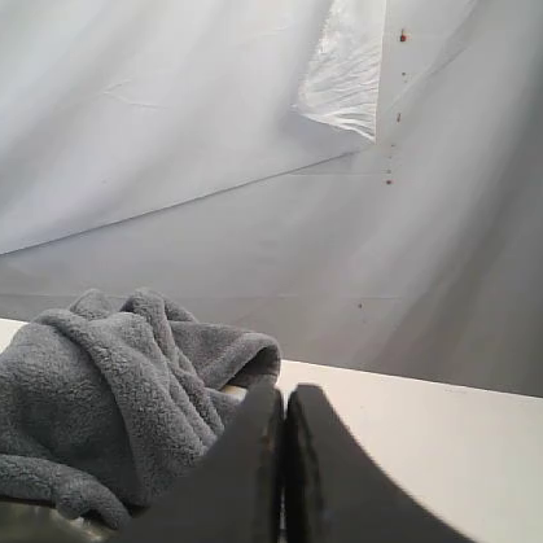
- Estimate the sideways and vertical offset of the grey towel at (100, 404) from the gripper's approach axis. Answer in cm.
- It's 11.8 cm to the left and 15.5 cm down in the gripper's frame.
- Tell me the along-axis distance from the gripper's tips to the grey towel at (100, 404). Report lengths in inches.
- Approximately 11.1 in.
